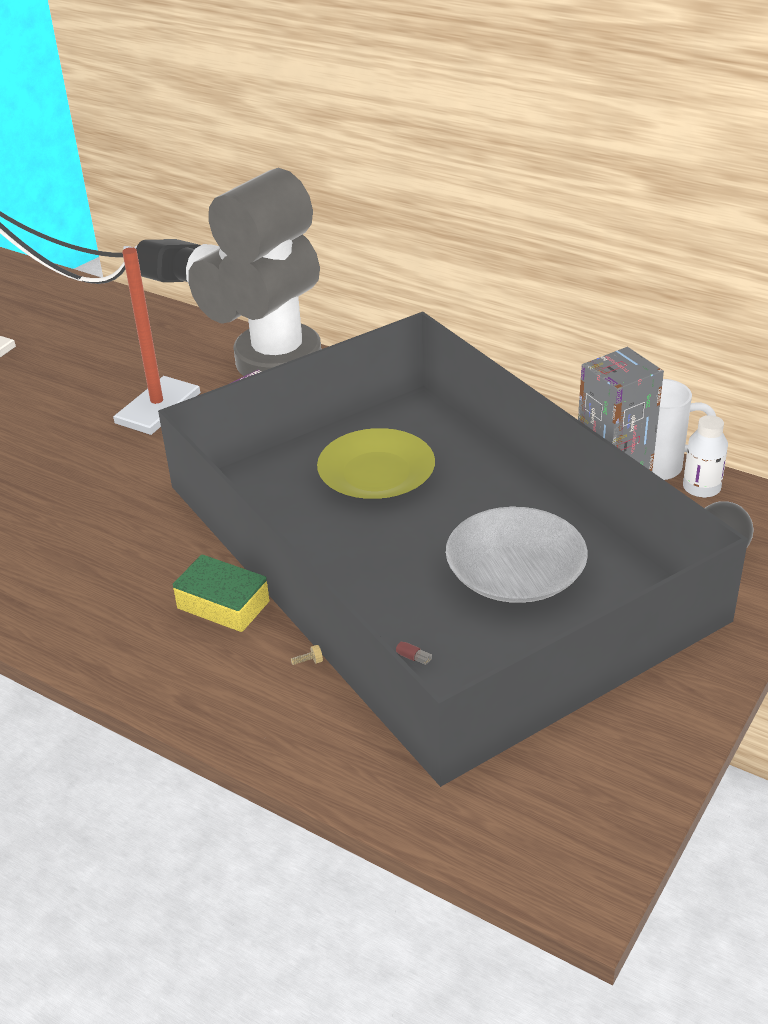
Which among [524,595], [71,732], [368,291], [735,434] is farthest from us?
[71,732]

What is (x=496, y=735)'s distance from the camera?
4.130 feet

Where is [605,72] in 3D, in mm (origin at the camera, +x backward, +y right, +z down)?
(-1745, 305, -604)

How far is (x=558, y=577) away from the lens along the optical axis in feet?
4.811

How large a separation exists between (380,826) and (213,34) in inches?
55.50

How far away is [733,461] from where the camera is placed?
6.526 feet

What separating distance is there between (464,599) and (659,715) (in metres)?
0.264

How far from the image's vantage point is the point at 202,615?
1447 mm

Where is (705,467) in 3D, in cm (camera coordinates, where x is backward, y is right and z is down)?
(-155.8, 39.5, -5.5)

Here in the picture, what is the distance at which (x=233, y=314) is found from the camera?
180.0cm

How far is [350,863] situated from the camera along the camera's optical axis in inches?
88.13

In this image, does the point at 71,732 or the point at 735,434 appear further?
the point at 71,732

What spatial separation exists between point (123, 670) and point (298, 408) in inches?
18.38

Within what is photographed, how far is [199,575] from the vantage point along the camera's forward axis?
145.1 centimetres

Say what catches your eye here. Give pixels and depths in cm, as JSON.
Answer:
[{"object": "sponge", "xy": [221, 592], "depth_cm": 142.7}, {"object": "bowl", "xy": [516, 554], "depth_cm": 150.6}]

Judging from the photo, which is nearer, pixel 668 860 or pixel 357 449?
pixel 668 860

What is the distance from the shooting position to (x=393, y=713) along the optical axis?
1.282 m

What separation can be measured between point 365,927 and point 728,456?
98.3cm
